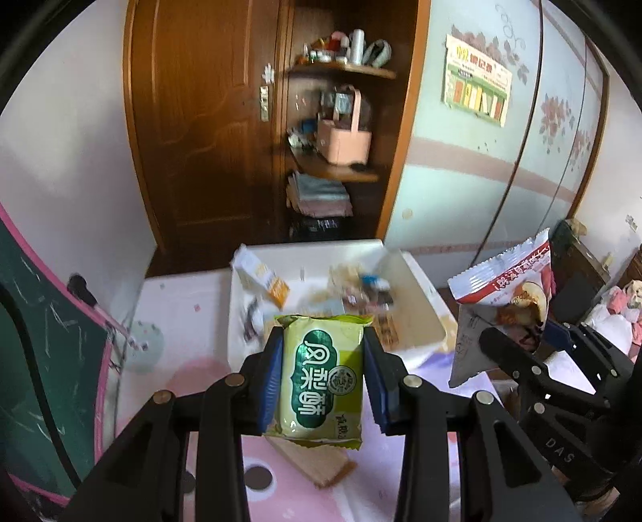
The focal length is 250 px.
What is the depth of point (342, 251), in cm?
47.9
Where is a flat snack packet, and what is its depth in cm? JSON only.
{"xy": [316, 461], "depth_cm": 25.5}
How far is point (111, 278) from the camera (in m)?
0.87
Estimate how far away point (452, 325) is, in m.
0.45
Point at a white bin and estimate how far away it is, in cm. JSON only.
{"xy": [417, 313], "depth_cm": 40.2}
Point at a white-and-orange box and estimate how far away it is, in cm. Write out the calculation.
Pixel: (263, 278)
Edges: (234, 254), (285, 301)
Apparent size = sqrt((285 - 234)**2 + (301 - 254)**2) = 69 px
Physical size ~ 12.6 cm
Distance from the camera = focal length * physical size / apparent size = 250 * 12.6 / 69 = 45.7 cm
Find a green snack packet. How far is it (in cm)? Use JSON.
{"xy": [321, 378], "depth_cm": 9.6}
